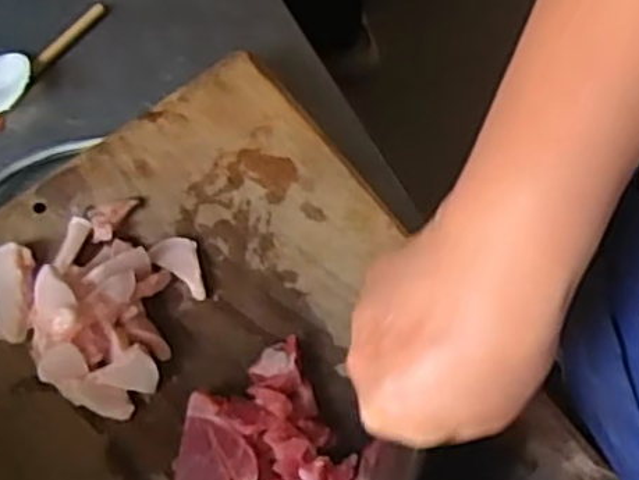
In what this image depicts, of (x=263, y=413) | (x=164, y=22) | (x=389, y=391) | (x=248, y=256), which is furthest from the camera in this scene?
(x=164, y=22)

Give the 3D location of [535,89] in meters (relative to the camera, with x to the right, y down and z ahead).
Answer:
(0.079, -0.055, 0.311)

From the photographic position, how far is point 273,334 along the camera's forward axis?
46.8 centimetres

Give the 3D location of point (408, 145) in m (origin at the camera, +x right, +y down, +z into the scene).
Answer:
(0.149, -0.159, 1.420)

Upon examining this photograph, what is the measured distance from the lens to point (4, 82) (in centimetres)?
53.2

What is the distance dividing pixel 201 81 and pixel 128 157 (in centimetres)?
6.3

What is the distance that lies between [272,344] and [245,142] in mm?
123

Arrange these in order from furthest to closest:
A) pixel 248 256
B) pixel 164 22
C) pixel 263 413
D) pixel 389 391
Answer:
1. pixel 164 22
2. pixel 248 256
3. pixel 263 413
4. pixel 389 391

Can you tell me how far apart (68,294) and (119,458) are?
3.54 inches

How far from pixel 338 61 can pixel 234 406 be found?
102.5 centimetres

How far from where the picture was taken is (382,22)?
54.40 inches

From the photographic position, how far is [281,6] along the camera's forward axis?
56.4 cm

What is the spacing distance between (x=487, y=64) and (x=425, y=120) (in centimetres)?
14.3

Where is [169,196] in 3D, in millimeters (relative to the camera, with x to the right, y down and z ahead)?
(-87, -25, 490)

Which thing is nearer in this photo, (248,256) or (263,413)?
(263,413)

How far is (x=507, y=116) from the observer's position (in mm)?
319

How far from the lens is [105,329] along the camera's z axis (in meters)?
0.446

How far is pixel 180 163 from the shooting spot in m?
0.495

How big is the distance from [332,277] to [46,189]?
6.78 inches

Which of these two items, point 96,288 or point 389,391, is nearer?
point 389,391

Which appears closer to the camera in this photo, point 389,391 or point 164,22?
point 389,391

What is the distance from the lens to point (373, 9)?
4.500ft

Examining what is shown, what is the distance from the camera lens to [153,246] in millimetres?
476
